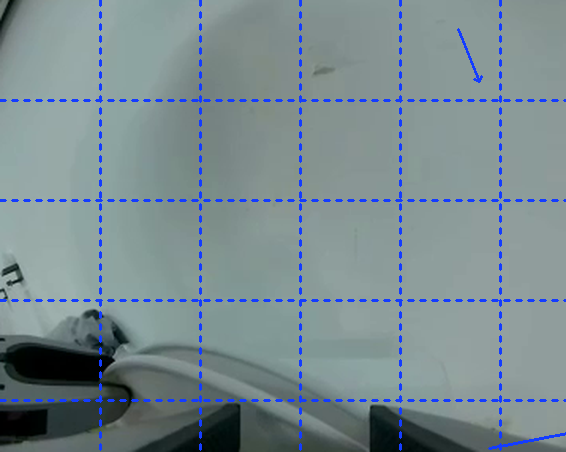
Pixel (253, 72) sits 31.4 centimeters from the camera.
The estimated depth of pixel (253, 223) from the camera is 34.5 centimeters.
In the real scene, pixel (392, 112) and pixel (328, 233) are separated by 16.4 centimeters, point to point.
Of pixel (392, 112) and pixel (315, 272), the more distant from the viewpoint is pixel (315, 272).
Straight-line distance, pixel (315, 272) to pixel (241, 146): 20.3 centimeters.
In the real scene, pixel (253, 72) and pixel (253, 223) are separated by 20.9 centimeters, point to point.
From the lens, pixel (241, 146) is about 33.6 centimeters away.
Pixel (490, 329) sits 23.4 centimeters from the camera.
